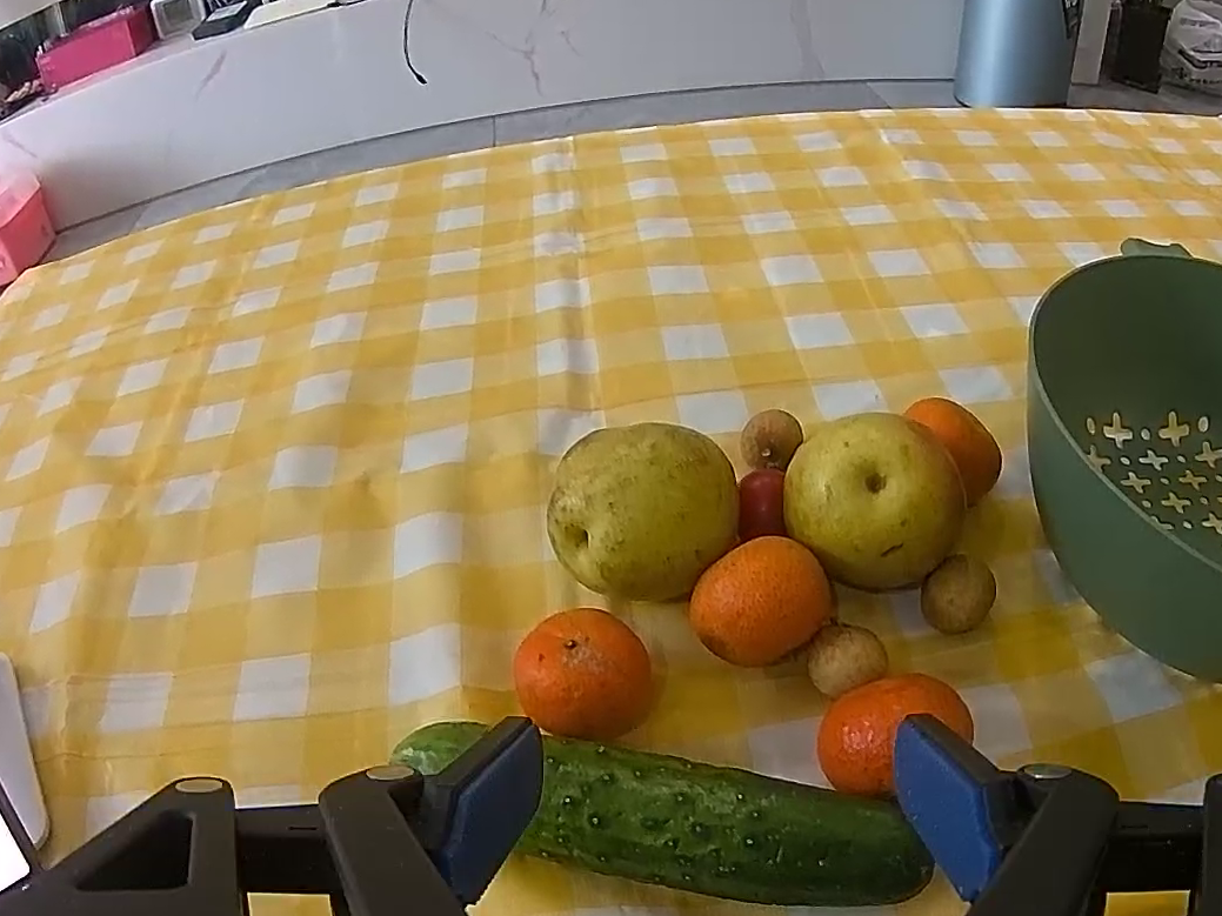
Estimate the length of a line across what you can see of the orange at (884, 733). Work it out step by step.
Actual size ≈ 4.6 cm
Opposite edges: (825, 774), (951, 687)
Size in the image = √((951 - 825)² + (774 - 687)²) = 153 px
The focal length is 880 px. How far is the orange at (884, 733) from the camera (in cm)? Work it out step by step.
Distance = focal length × actual size / size in the image = 880 × 4.6 / 153 = 26.5 cm
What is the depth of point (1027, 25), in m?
1.45
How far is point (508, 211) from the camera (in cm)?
52.2
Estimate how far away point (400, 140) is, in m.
1.57
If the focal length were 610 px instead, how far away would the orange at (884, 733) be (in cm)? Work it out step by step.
Distance = focal length × actual size / size in the image = 610 × 4.6 / 153 = 18.3 cm
